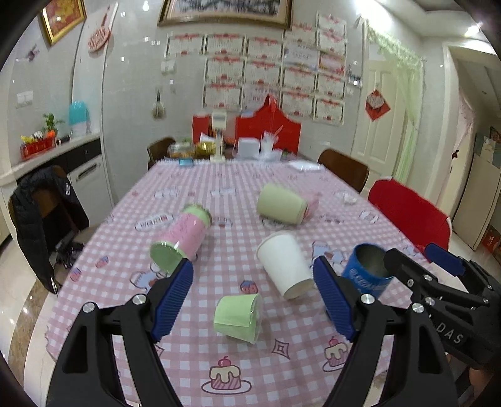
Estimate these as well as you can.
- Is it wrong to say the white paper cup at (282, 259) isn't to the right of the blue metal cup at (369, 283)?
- No.
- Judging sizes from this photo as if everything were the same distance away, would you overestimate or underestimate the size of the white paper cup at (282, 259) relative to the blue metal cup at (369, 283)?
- Underestimate.
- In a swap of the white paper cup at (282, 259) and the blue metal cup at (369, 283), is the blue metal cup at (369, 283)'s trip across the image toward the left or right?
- Left.
